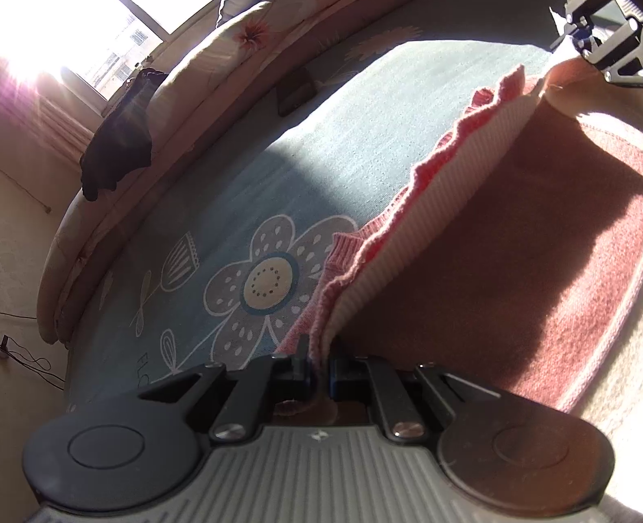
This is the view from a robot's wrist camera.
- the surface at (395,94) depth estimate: 31.4 cm.
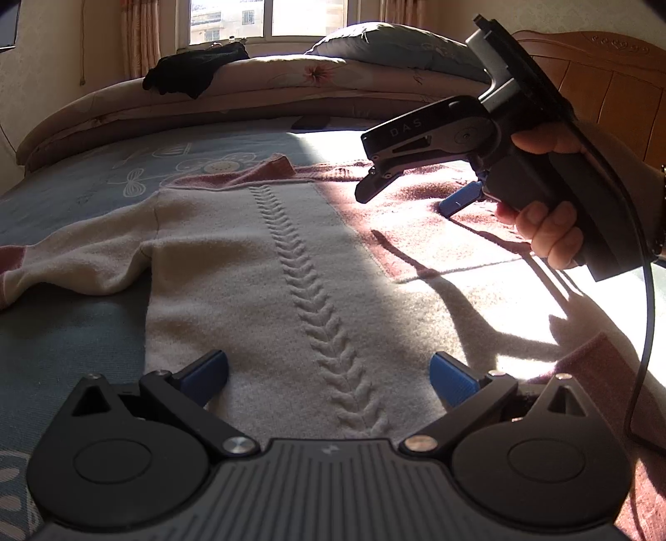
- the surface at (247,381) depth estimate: 13.5 cm.
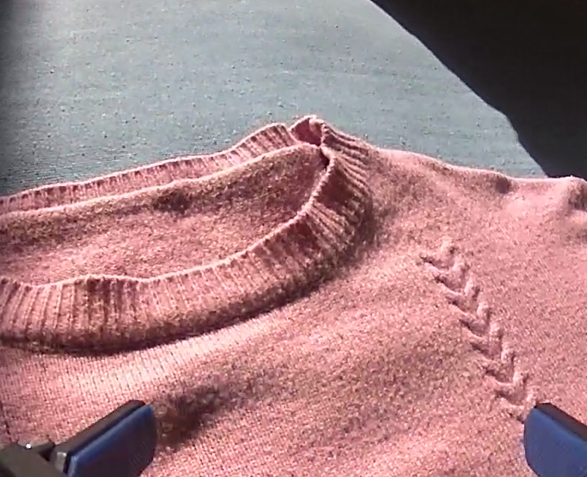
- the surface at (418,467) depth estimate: 17.6 cm.
